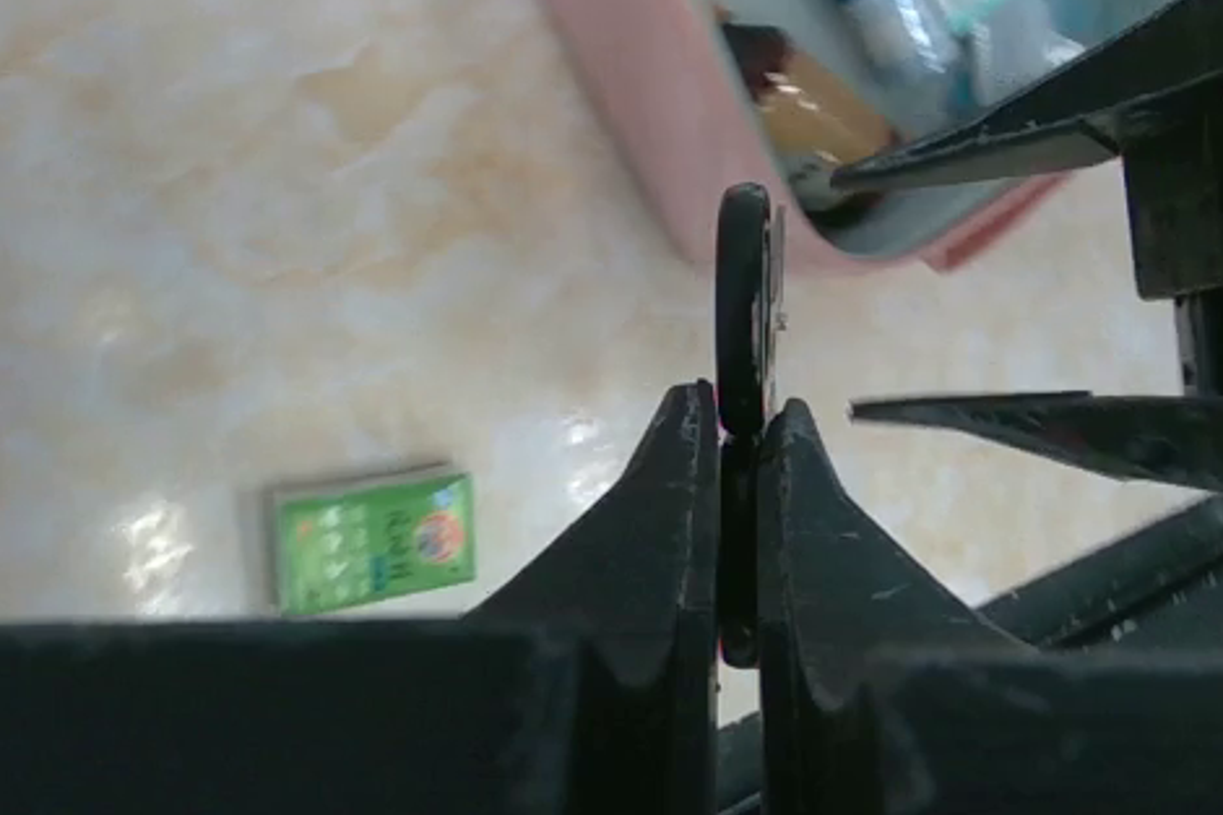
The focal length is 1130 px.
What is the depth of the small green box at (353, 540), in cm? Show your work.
Actual span: about 5.9 cm
Edge pixels: (269, 553), (472, 523)
Span in pixels = sqrt((472 - 269)^2 + (553 - 523)^2) = 205 px
Distance = focal length * actual span / span in pixels = 1130 * 5.9 / 205 = 32.5 cm
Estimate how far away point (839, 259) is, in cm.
35.3
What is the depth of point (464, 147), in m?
0.37
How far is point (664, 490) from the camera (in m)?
0.11
